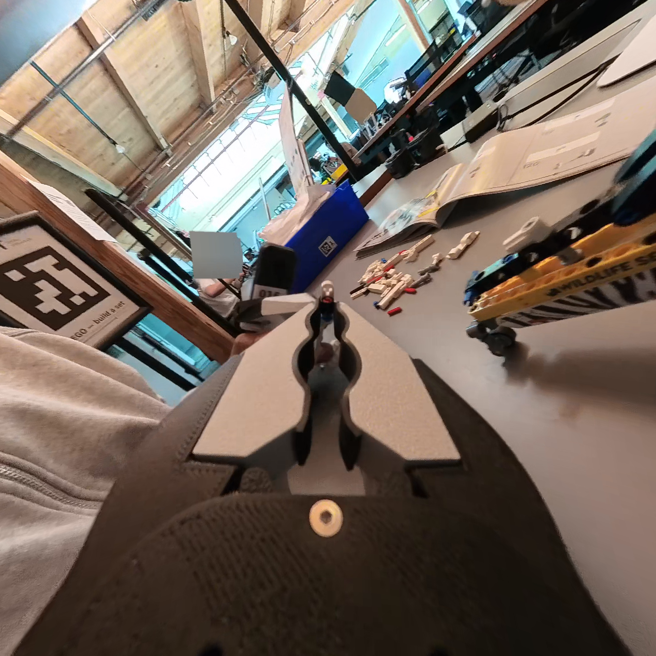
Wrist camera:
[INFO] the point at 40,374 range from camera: 24 cm.
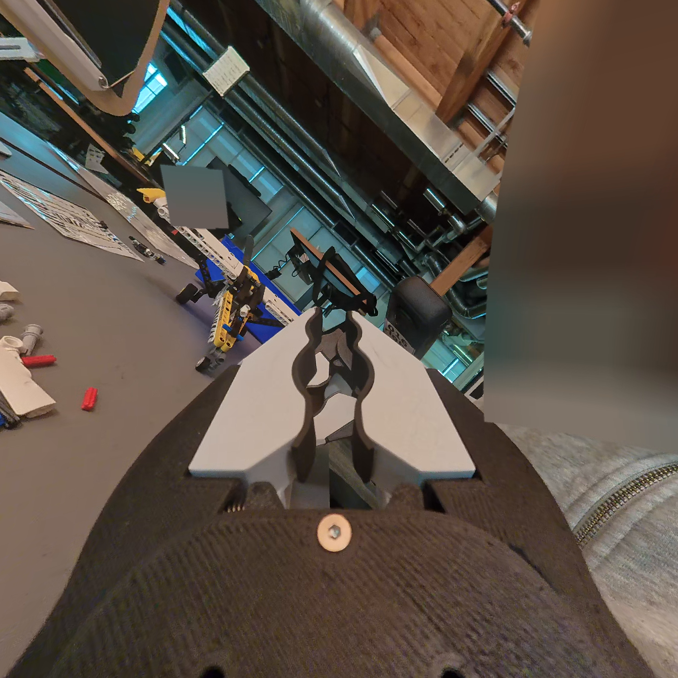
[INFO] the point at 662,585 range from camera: 14 cm.
